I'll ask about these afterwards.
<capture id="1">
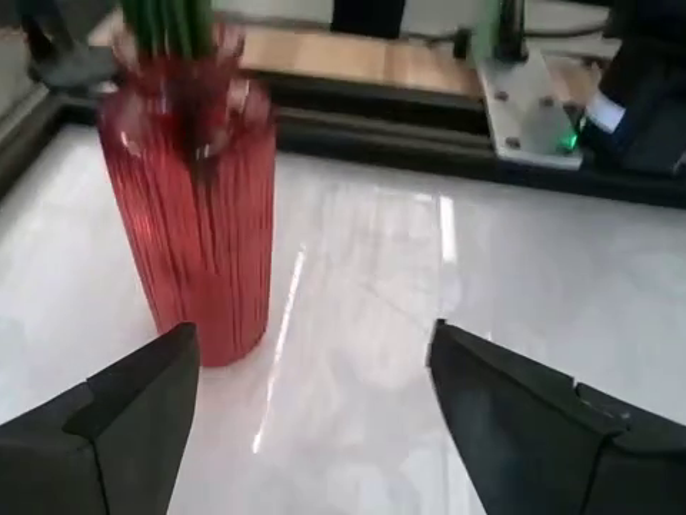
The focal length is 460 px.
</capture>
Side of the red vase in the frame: left.
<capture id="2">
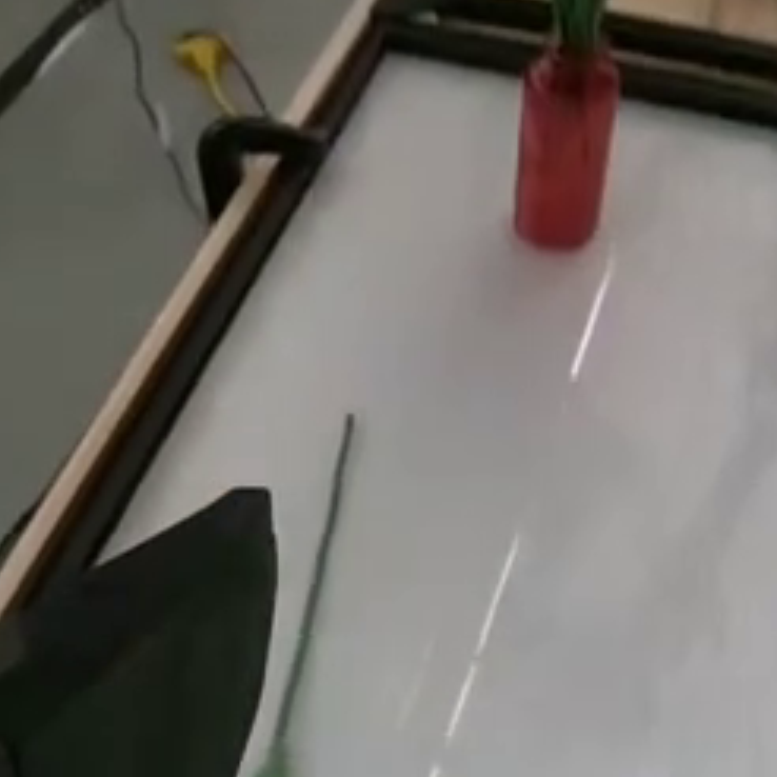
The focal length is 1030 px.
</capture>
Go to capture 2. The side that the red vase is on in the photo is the right.
